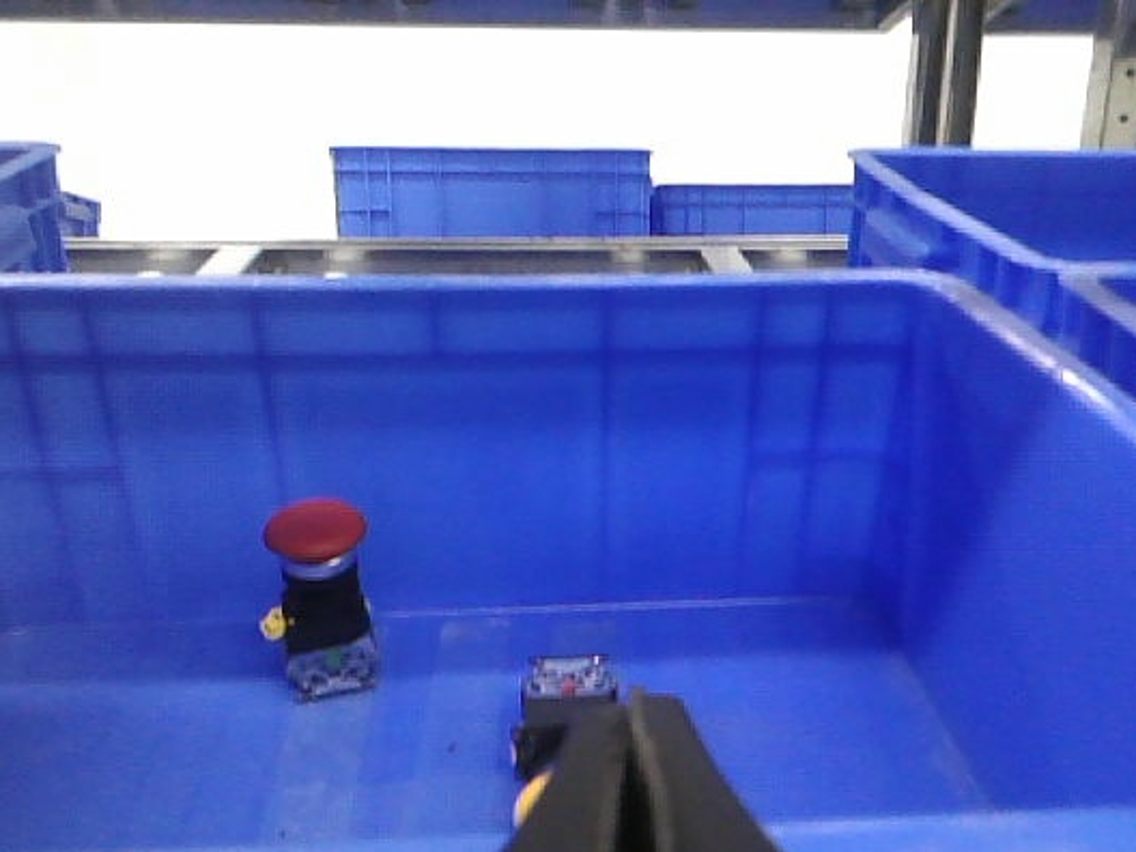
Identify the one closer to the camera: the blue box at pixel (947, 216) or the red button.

red button

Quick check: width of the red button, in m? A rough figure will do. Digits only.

0.04

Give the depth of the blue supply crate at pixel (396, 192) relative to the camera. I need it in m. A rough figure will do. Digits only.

1.22

